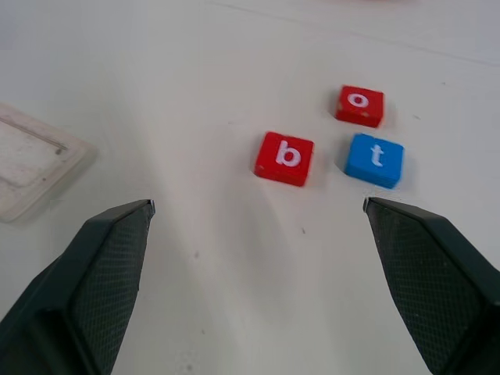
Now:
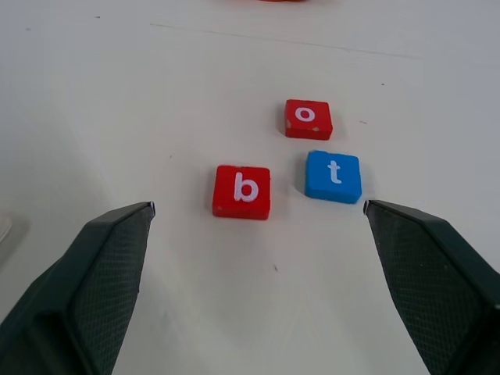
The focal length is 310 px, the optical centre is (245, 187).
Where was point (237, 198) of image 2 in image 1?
[278, 161]
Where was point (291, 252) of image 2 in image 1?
[321, 220]
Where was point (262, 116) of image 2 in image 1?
[316, 97]
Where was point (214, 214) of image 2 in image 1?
[255, 173]
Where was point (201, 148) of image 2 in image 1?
[254, 117]
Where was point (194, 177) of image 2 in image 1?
[243, 140]
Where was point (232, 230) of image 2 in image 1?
[269, 190]
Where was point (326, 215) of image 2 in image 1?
[361, 193]
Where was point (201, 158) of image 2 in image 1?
[253, 125]
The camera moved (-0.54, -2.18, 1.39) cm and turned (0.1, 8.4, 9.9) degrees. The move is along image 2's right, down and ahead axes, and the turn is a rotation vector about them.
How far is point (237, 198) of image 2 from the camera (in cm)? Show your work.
Same point in image 1: (278, 161)
Lens distortion: small
Corrected for the turn = (278, 161) rotated by (-0.1, -8.4, -9.9) degrees = (228, 160)
Parallax in y = 160 - 198 = -38 px
Pixels from centre = 160 - 187 = -27 px
Depth = (focal length * move down - pixels from centre * move ahead) / parallax = (310 * (-2.18) - (-27) * 1.39) / (-38) = (-675.8 - (-37.53)) / (-38) = -638.27 / (-38) = 16.8 cm
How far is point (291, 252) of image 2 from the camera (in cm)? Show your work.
Same point in image 1: (321, 220)
Lens distortion: small
Corrected for the turn = (321, 220) rotated by (-0.1, -8.4, -9.9) degrees = (279, 210)
Parallax in y = 210 - 252 = -42 px
Pixels from centre = 210 - 187 = 23 px
Depth = (focal length * move down - pixels from centre * move ahead) / parallax = (310 * (-2.18) - 23 * 1.39) / (-42) = (-675.8 - 31.97) / (-42) = -707.77 / (-42) = 16.9 cm
